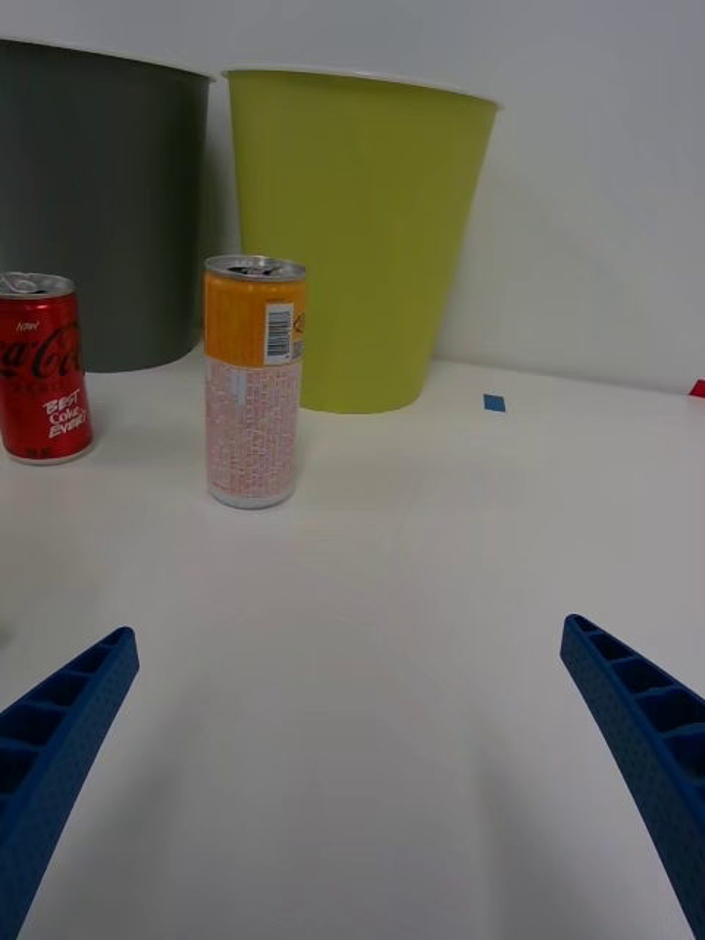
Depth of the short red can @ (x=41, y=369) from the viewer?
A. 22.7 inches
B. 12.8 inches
B
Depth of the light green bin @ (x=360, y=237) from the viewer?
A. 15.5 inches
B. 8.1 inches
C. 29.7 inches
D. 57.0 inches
A
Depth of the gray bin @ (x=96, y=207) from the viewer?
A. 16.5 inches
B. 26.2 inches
A
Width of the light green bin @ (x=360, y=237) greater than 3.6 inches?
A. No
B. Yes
B
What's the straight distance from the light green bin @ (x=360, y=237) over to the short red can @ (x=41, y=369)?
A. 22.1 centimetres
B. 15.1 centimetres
A
